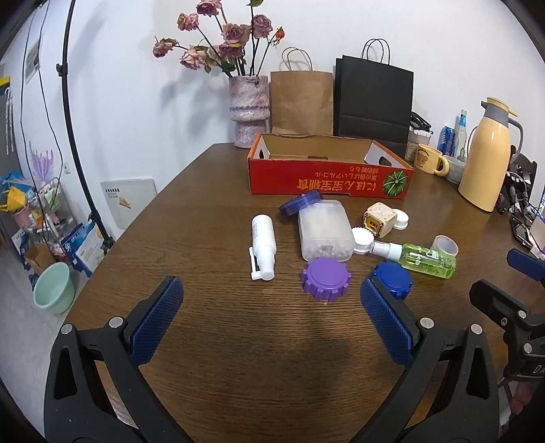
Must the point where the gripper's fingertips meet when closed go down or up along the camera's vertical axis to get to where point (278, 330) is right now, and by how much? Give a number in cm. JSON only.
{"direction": "down", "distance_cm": 7.3}

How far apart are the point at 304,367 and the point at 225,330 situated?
0.081m

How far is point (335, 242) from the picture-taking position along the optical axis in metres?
0.228

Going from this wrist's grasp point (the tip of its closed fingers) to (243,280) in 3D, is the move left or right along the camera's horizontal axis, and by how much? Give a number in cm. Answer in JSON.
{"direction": "left", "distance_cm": 3.2}

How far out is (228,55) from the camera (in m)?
0.434

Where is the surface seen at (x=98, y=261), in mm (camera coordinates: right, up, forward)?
(-1068, -282, 944)

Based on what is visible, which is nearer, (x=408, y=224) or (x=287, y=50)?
(x=408, y=224)

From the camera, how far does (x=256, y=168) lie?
356mm

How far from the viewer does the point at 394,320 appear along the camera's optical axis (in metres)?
0.067

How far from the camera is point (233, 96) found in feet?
1.800

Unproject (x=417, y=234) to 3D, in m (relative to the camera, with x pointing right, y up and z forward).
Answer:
(0.244, -0.030, 0.288)

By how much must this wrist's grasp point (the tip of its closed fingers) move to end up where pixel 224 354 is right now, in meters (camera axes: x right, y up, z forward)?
(-0.042, -0.089, 0.023)

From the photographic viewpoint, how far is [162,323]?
0.077 metres

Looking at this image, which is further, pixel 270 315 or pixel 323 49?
pixel 323 49

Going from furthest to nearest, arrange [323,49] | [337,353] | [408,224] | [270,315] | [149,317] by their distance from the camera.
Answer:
1. [323,49]
2. [408,224]
3. [270,315]
4. [337,353]
5. [149,317]

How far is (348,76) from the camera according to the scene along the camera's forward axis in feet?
1.618

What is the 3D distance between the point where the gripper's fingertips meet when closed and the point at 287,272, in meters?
0.113

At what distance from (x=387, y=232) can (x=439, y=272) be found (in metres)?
0.106

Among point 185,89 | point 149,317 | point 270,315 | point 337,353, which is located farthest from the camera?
point 185,89

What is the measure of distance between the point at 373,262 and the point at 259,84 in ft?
1.827

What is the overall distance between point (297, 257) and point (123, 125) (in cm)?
95.6

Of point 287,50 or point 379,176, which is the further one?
point 287,50

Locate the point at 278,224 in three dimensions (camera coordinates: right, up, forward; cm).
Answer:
(1.0, -1.2, 31.3)

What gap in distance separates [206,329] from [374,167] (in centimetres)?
36.3

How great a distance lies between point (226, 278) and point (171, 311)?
14.2cm

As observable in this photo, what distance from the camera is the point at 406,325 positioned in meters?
0.060

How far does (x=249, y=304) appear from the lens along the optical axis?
201 millimetres
